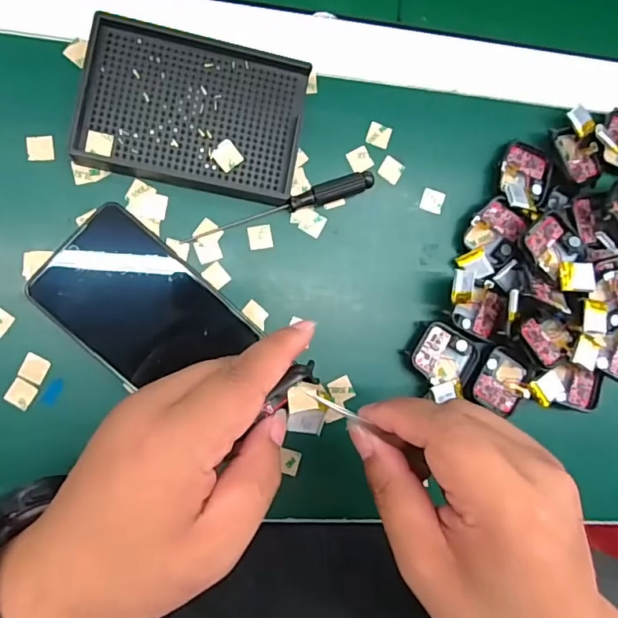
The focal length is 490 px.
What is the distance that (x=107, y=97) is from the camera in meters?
0.287

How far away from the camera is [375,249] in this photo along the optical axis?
13.40 inches

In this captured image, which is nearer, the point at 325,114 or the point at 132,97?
the point at 132,97

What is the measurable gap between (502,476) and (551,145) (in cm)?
25.7

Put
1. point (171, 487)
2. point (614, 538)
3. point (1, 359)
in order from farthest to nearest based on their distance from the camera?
point (614, 538) → point (1, 359) → point (171, 487)

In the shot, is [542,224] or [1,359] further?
[542,224]

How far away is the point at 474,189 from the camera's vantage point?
0.362m

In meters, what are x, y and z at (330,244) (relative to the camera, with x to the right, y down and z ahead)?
(0.013, -0.046, 0.334)

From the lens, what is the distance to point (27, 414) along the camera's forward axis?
295 millimetres

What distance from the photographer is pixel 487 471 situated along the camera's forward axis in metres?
0.199

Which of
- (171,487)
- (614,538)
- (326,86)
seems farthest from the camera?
(614,538)

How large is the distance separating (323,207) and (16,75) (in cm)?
21.3

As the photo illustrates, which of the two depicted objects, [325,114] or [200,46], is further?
[325,114]

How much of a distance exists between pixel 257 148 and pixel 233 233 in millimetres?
56

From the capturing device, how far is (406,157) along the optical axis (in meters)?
0.347

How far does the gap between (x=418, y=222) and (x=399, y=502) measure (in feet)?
0.633

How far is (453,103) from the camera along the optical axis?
352 mm

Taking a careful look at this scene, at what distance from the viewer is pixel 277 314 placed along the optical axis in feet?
1.080

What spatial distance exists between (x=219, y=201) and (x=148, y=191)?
0.152ft

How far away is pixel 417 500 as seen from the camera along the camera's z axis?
0.228 metres

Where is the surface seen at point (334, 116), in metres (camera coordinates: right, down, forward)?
(0.017, -0.133, 0.333)

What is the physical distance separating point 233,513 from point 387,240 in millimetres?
208

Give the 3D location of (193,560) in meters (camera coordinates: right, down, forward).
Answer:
(-0.046, 0.097, 0.197)
